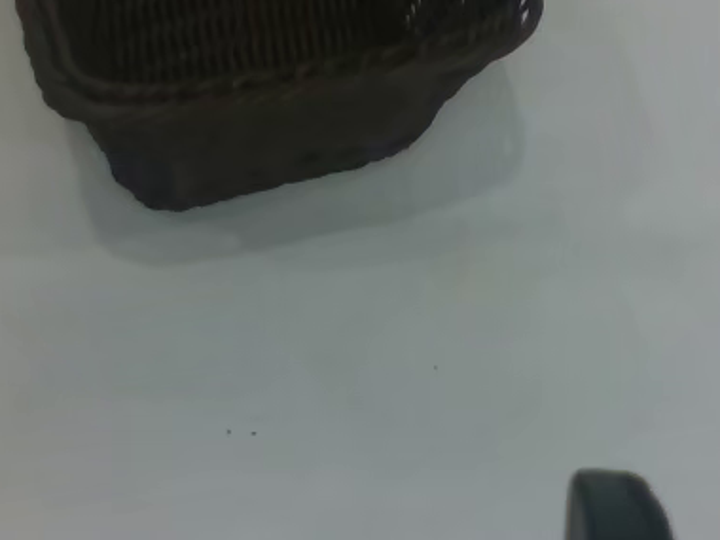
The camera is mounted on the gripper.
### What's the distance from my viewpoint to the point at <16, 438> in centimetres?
49.0 centimeters

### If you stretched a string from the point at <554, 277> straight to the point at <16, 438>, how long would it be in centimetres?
25.4 centimeters

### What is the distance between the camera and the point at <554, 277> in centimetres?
54.7 centimeters

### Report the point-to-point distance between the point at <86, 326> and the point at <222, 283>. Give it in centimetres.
6.5 centimeters

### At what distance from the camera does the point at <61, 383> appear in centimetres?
50.5 centimeters

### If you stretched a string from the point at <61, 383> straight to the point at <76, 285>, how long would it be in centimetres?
5.0 centimeters

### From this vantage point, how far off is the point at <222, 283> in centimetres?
53.5 centimeters

